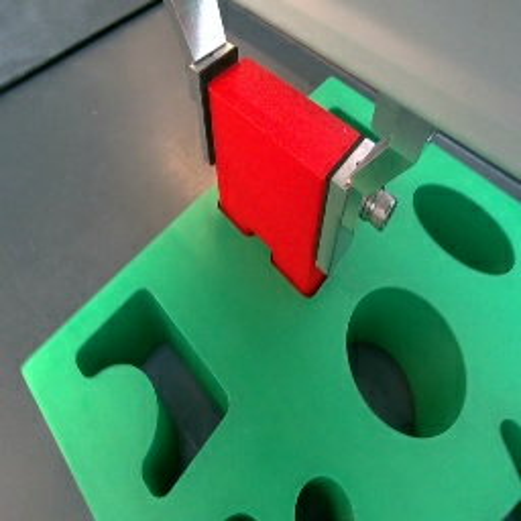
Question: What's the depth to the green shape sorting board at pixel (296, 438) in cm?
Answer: ~12.4 cm

